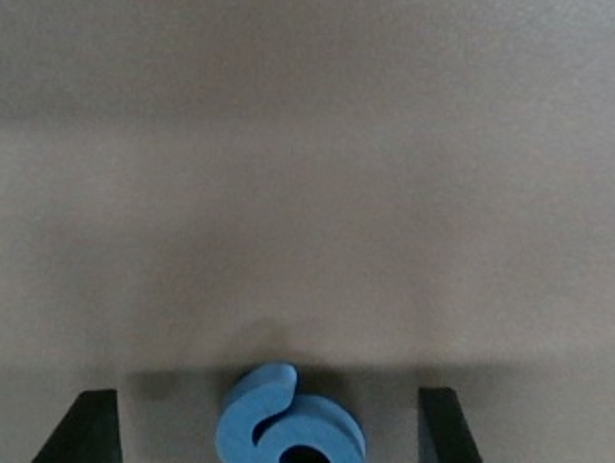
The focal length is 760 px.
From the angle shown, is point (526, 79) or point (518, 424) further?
point (518, 424)

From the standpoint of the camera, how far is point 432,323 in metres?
0.155

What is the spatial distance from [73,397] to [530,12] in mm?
120

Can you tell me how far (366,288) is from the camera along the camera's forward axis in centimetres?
15.3

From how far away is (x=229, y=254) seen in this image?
0.497 ft

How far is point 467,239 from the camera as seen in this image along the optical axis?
0.487 ft

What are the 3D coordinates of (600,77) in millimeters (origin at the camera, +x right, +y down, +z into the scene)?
(54, -29, 137)

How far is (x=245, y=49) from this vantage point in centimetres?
13.8

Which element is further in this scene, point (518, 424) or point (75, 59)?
point (518, 424)

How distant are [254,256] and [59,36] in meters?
0.056

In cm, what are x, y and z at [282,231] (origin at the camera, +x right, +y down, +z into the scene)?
(-0.5, 0.0, 14.9)

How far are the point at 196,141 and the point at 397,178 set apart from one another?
3.9 cm

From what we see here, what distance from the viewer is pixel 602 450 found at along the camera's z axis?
16.3 centimetres

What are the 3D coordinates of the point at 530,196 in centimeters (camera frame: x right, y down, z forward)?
(4.3, -0.7, 14.5)

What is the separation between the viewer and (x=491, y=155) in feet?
0.468

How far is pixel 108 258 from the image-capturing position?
153 mm

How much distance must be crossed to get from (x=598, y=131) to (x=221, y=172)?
7.2 cm

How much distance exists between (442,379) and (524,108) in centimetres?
5.8

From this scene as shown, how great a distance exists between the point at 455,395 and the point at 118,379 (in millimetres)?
69

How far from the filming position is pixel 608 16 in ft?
0.436
